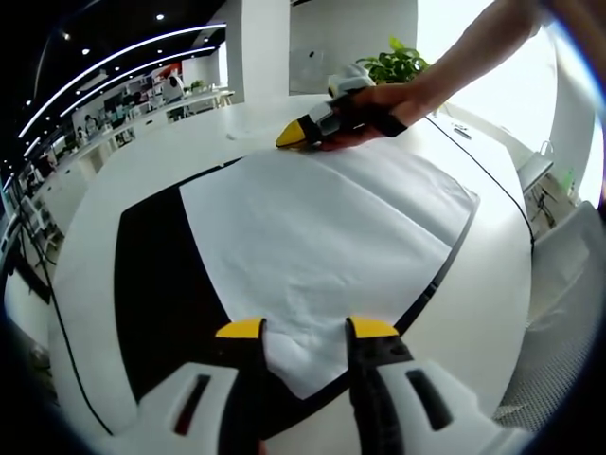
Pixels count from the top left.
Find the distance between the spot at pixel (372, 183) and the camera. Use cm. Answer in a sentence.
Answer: The distance from the camera to the spot at pixel (372, 183) is 23.2 cm.
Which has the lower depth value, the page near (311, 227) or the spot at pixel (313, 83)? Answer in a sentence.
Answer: Between the page near (311, 227) and the spot at pixel (313, 83), the one closer to the camera is the page near (311, 227).
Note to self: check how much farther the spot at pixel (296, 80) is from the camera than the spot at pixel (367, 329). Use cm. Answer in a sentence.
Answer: The distance from the camera to the spot at pixel (296, 80) exceeds that to the spot at pixel (367, 329) by 273.4 cm.
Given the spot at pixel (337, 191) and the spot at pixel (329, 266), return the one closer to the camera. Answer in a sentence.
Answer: The nearer to the camera, of the spot at pixel (337, 191) and the spot at pixel (329, 266), is the spot at pixel (329, 266).
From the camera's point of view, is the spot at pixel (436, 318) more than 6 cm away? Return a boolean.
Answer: true
